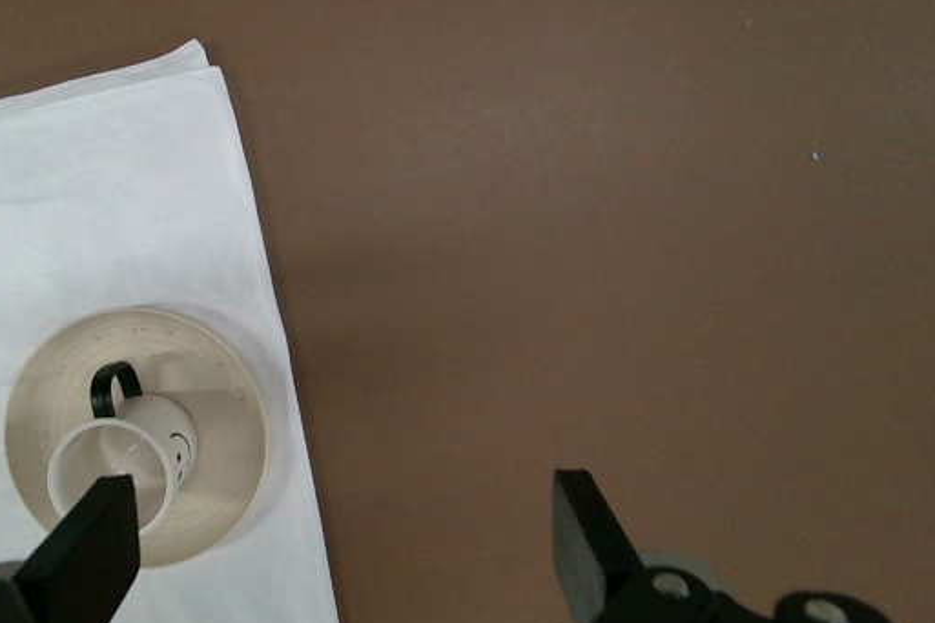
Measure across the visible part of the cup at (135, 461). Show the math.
Real size: about 9.5 cm
Endpoints: (74, 428), (180, 486)
Size in the image = sqrt((180 - 74)^2 + (486 - 428)^2) = 121 px
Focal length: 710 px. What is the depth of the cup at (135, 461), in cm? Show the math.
Depth = focal length * real size / size in the image = 710 * 9.5 / 121 = 55.7 cm
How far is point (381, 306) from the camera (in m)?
0.612
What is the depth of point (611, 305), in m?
0.607
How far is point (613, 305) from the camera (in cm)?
60.7
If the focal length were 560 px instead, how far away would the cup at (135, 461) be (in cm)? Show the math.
Depth = focal length * real size / size in the image = 560 * 9.5 / 121 = 44.0 cm
